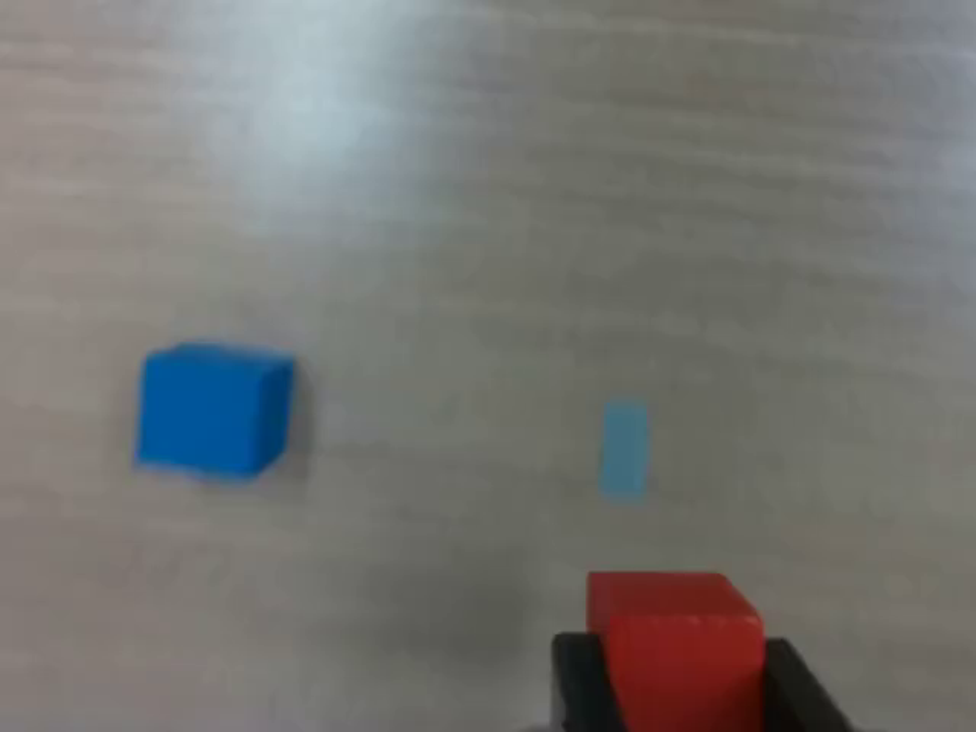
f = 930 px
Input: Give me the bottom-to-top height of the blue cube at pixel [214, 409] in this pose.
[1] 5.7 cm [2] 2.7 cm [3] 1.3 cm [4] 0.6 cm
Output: [2]
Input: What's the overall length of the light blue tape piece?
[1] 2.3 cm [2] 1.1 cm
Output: [1]
